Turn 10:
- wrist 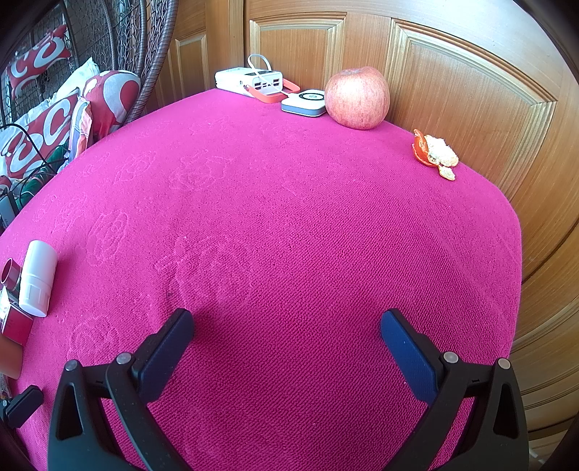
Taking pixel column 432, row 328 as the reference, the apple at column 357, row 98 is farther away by 9.5 cm.
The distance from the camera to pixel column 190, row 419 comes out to 7.8 cm.
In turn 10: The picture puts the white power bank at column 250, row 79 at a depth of 29.4 cm.
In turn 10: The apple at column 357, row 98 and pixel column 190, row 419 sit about 30.2 cm from each other.
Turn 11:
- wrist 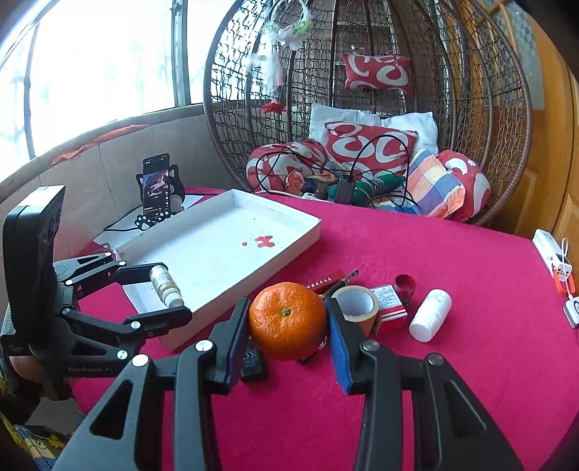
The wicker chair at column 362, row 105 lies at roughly 87.4 cm from the camera.
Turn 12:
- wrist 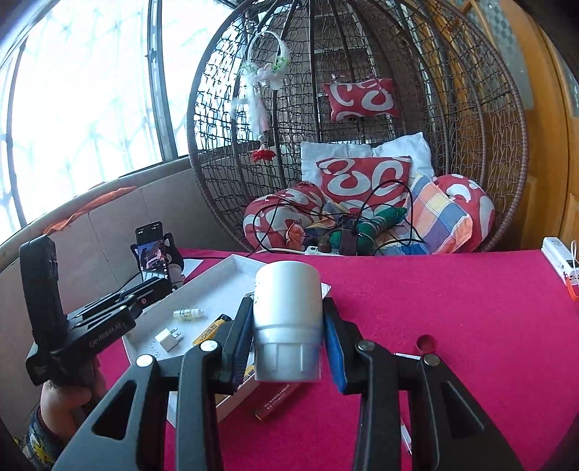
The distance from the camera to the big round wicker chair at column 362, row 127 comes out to 89.8 cm.
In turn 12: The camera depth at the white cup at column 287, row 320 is 9.4 cm.
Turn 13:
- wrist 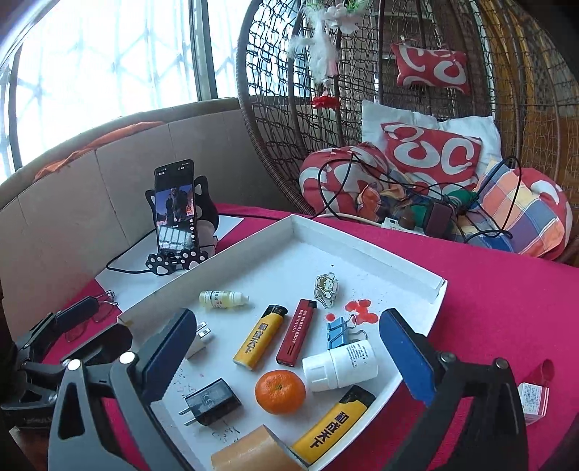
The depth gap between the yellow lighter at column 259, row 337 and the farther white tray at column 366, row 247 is 6.8 cm.
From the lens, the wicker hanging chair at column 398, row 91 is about 67.4 cm away.
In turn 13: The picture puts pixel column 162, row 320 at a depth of 24.5 cm.
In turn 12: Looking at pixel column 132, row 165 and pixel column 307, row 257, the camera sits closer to pixel column 307, row 257.
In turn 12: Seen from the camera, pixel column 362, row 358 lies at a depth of 7.0 cm.
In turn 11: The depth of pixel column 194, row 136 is 71.4 cm.
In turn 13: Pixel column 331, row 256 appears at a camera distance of 31.9 cm.
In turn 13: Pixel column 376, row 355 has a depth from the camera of 18.7 cm.
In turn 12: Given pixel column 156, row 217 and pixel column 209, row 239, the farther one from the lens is pixel column 209, row 239.
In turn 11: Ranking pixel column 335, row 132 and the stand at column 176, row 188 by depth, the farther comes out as pixel column 335, row 132.
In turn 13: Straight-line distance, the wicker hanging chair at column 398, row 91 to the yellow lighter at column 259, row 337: 99.0 cm.
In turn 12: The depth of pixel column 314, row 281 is 10.8 cm.
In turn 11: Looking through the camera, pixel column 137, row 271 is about 17.8 cm away.
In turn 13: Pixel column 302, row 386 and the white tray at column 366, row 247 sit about 18.8 cm from each other.
